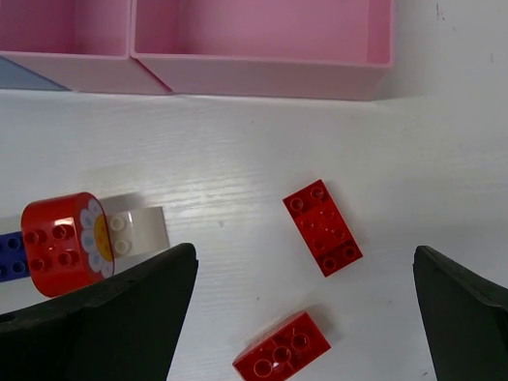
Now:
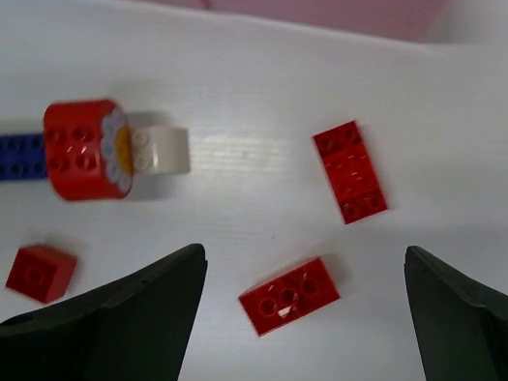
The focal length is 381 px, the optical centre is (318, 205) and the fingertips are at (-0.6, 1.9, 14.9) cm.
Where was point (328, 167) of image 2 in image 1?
[302, 226]
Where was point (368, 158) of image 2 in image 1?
[338, 212]
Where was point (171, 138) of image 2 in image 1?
[148, 218]
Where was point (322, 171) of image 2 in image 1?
[296, 230]
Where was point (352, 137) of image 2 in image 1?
[320, 195]
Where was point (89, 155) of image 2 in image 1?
[71, 251]
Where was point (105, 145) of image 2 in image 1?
[86, 237]
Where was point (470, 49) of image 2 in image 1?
[412, 100]
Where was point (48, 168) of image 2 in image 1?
[30, 270]
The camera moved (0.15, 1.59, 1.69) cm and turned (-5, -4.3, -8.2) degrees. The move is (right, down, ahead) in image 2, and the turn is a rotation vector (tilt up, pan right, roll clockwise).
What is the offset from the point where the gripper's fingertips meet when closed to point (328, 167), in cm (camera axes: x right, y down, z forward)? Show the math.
Match in image 1: (302, 226)
Lens distortion: small
Corrected for the turn = (302, 226) rotated by (5, 4.3, 8.2) degrees = (330, 192)
Disparity in y = 192 − 167 = 25 px
Pixels from centre = 192 − 205 = -13 px
Depth = (focal length × move down − pixels from centre × move ahead) / disparity = (381 × 1.59 − (-13) × 1.69) / 25 = (605.79 − (-21.97)) / 25 = 627.76 / 25 = 25.1 cm
Right of the camera = (x − centre x) × depth / focal length = (328 − 318) × 25.1 / 381 = 0.7 cm
Down from the camera = (y − centre y) × depth / focal length = (167 − 205) × 25.1 / 381 = -2.5 cm
Offset = (right, down, depth) − fingertips = (0.7, -2.5, 25.1) − (-0.6, 1.9, 14.9) = (1.3, -4.4, 10.2) cm
Between the fingers? no
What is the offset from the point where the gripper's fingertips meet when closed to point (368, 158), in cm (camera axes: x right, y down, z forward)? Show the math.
Match in image 1: (338, 212)
Lens distortion: small
Corrected for the turn = (338, 212) rotated by (5, 4.3, 8.2) degrees = (368, 184)
Disparity in y = 184 − 158 = 26 px
Pixels from centre = 184 − 205 = -21 px
Depth = (focal length × move down − pixels from centre × move ahead) / disparity = (381 × 1.59 − (-21) × 1.69) / 26 = (605.79 − (-35.49)) / 26 = 641.28 / 26 = 24.7 cm
Right of the camera = (x − centre x) × depth / focal length = (368 − 318) × 24.7 / 381 = 3.2 cm
Down from the camera = (y − centre y) × depth / focal length = (158 − 205) × 24.7 / 381 = -3.0 cm
Offset = (right, down, depth) − fingertips = (3.2, -3.0, 24.7) − (-0.6, 1.9, 14.9) = (3.8, -4.9, 9.8) cm
Between the fingers? no
